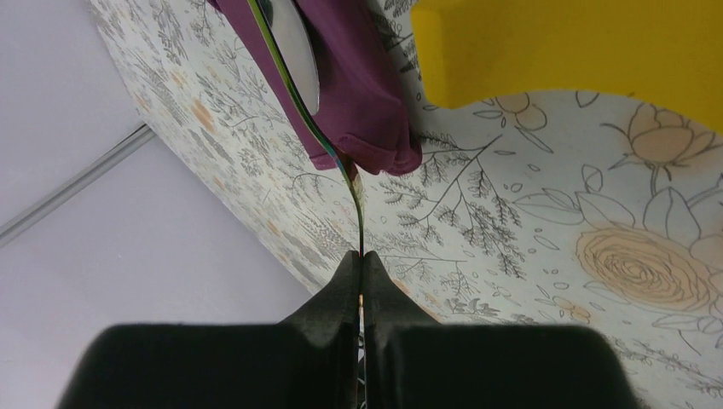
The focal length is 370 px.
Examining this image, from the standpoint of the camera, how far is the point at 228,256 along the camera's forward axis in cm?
103.8

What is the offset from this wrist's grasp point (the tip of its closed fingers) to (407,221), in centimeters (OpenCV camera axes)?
(2.7, -1.1, 7.4)

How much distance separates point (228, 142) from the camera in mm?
415

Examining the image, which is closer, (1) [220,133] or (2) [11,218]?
(1) [220,133]

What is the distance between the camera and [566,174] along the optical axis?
4.45 inches

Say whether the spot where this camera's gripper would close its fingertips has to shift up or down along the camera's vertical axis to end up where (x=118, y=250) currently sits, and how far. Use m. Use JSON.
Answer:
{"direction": "down", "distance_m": 0.087}

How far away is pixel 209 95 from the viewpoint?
0.330 meters

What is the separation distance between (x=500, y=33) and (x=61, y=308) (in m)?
1.137

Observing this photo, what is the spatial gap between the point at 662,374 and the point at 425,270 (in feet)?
0.455

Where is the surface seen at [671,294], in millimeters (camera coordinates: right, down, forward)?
(99, 28, 118)

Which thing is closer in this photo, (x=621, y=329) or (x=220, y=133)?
(x=621, y=329)

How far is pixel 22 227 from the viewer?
841 millimetres

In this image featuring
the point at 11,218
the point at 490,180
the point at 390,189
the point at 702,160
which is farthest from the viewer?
the point at 11,218

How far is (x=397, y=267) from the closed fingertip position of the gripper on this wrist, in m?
0.162

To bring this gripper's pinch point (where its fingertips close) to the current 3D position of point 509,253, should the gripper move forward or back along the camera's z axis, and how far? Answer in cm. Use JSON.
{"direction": "forward", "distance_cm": 2.0}

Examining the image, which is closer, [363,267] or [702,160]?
[702,160]

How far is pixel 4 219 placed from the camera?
784 millimetres

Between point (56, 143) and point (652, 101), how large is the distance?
86.7cm

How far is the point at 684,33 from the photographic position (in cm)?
6.2

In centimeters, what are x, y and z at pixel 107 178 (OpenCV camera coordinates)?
(-65.2, -7.7, 92.5)

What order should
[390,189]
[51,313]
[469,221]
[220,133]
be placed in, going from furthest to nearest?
[51,313]
[220,133]
[390,189]
[469,221]

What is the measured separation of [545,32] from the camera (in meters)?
0.075

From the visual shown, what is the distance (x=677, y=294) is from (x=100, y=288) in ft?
3.655

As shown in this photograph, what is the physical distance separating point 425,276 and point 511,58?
0.211m

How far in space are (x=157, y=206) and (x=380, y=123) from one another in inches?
39.48

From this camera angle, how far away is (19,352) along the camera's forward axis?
0.841 metres

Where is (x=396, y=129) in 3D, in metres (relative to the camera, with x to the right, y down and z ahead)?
(0.012, -0.029, 0.138)
